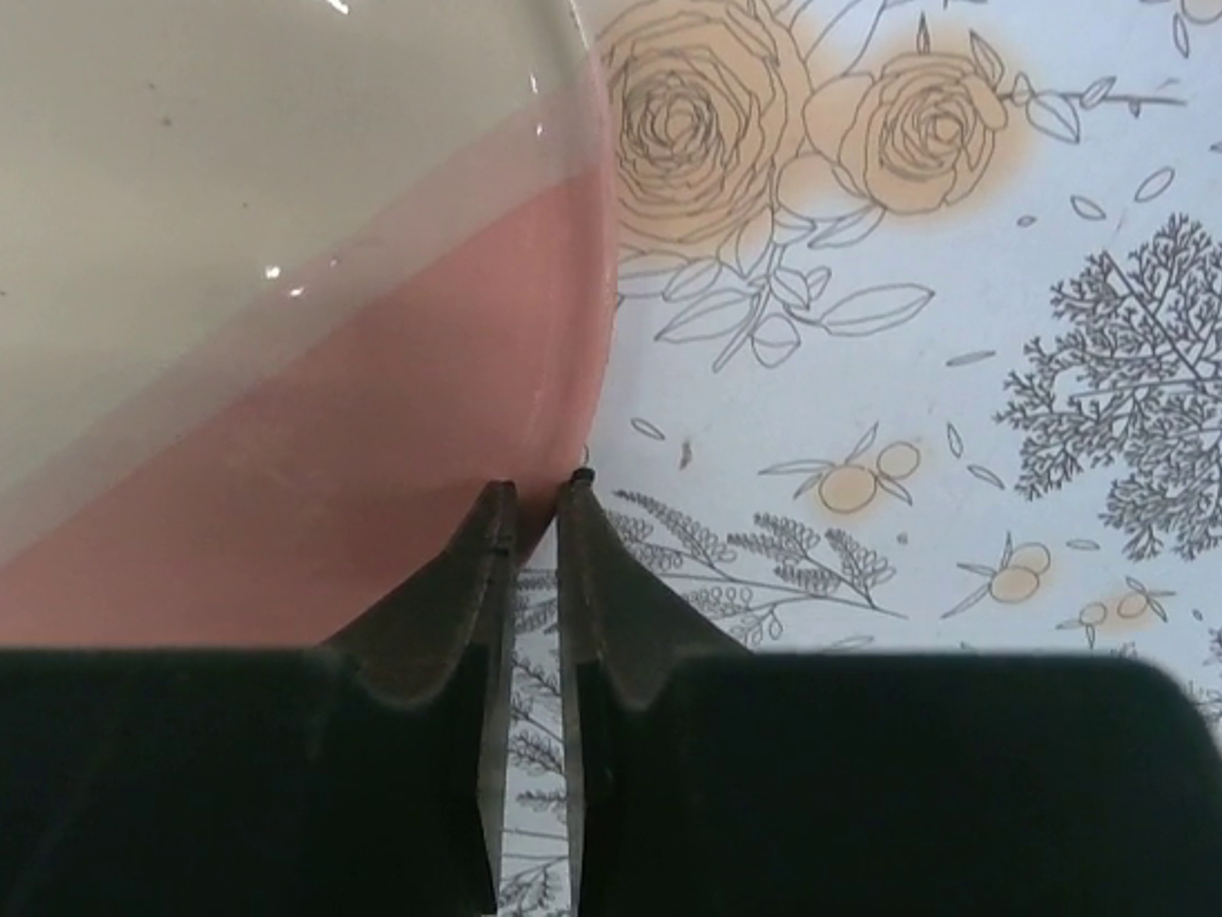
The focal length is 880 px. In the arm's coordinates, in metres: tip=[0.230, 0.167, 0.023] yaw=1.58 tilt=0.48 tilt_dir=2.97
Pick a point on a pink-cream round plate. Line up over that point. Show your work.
Pink-cream round plate: at (221, 175)
Spot straight below the gripper: (535, 482)
Gap right in the image: about -0.046 m
Gap up in the image: about 0.055 m
Image right, in the arm's axes = (cos(yaw), sin(yaw)) = (cos(1.58), sin(1.58)) = (-0.009, 1.000)
Image up, in the arm's axes = (-sin(yaw), cos(yaw)) = (-1.000, -0.009)
Move = gap right * image right + gap up * image up = -0.046 * (-0.009, 1.000) + 0.055 * (-1.000, -0.009) = (-0.055, -0.046) m
New position = tip + move = (0.230, 0.167) + (-0.055, -0.046) = (0.175, 0.121) m
Distance to move = sqrt((-0.055)^2 + (-0.046)^2) = 0.072 m
Lined up before the move (within 0.02 m)? 0.072 >= 0.02, so no
